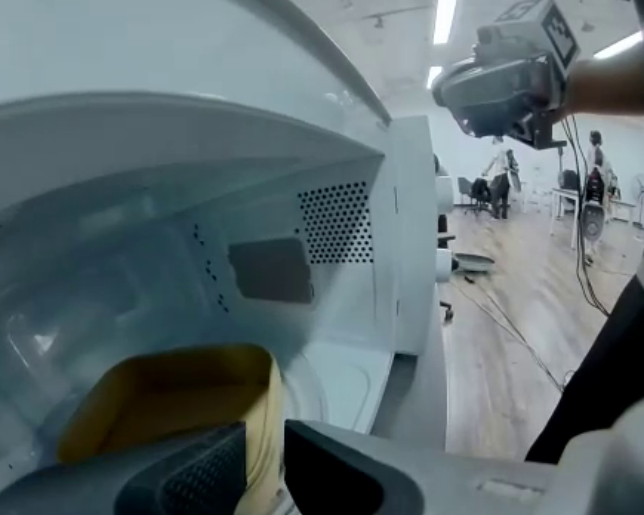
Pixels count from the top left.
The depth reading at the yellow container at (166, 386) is fourteen centimetres.
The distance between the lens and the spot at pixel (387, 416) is nineteen centimetres.
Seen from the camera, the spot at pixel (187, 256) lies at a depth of twenty-seven centimetres.
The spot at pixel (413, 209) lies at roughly twenty centimetres from the camera.
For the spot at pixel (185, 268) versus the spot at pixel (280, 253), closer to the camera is the spot at pixel (280, 253).
